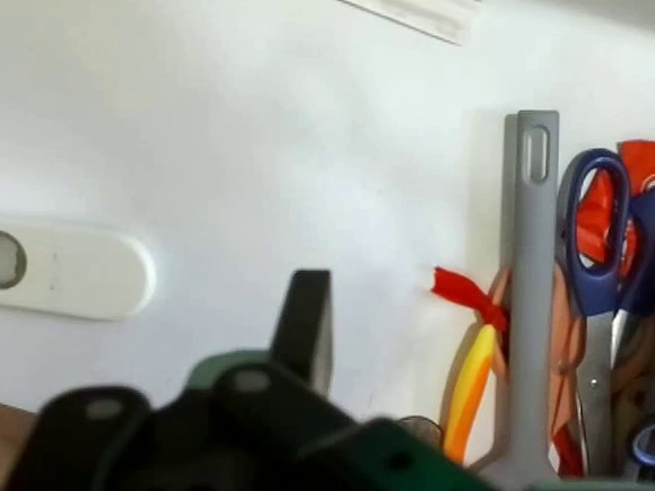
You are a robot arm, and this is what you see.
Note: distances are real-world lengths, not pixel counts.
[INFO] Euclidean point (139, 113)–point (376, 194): 12.6 centimetres
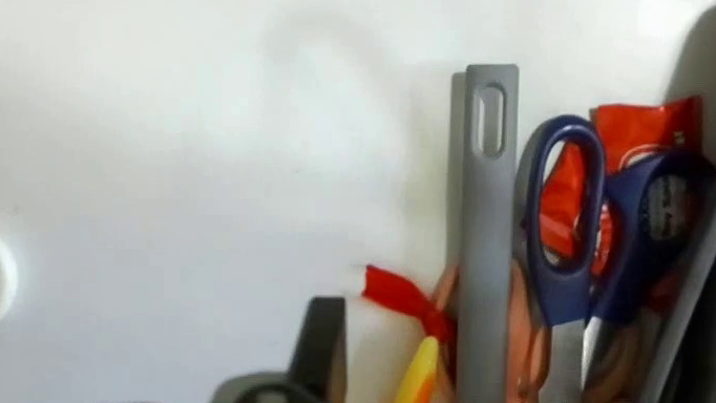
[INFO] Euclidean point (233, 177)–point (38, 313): 10.1 centimetres
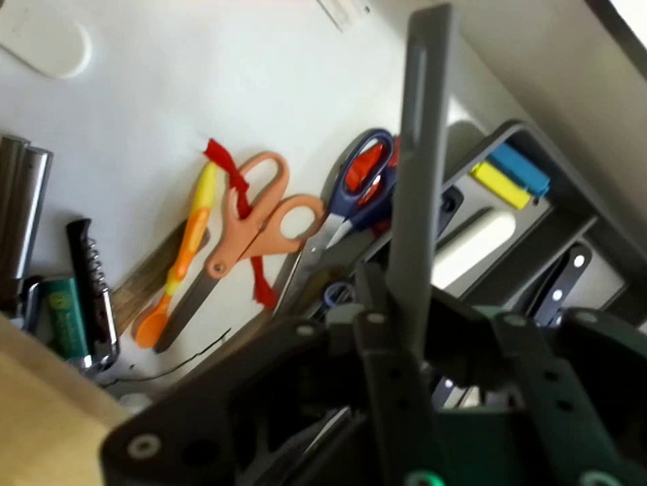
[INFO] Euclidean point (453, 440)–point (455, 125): 35.9 centimetres
